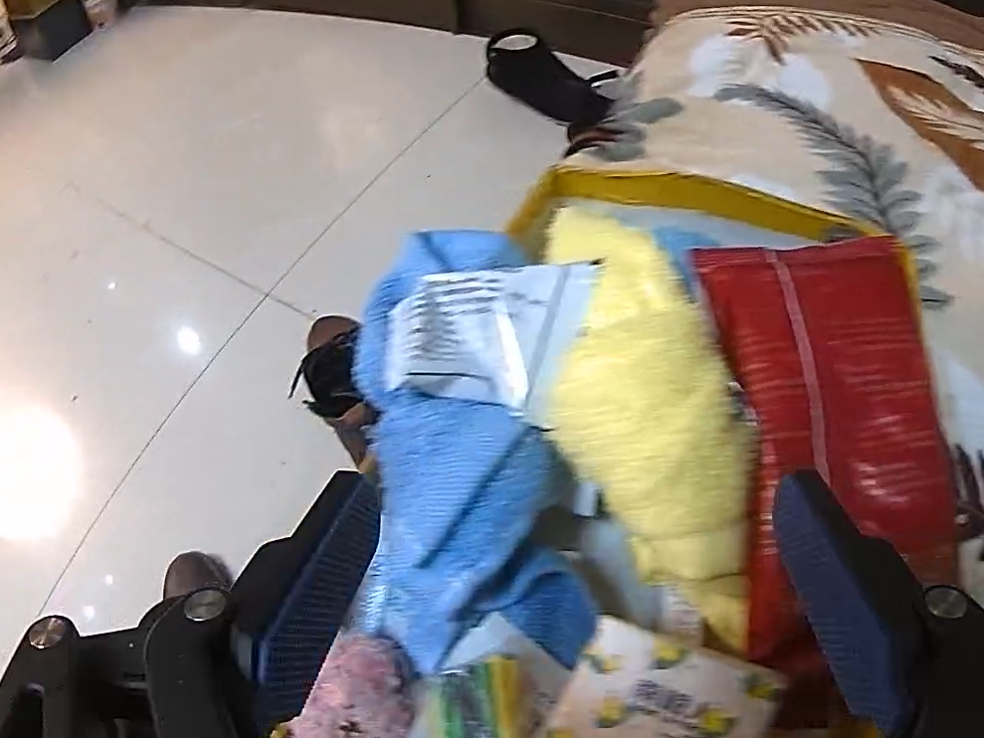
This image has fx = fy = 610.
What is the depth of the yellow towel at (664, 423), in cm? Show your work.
Real size ≈ 5.3 cm
Edges: (571, 463), (733, 395)
Size in pixels = √((733 − 571)² + (463 − 395)²) = 176 px
Distance from the camera = focal length × real size ÷ size in pixels = 610 × 5.3 ÷ 176 = 18.4 cm
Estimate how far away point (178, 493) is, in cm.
63.9
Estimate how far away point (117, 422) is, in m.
0.694
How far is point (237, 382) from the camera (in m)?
0.742
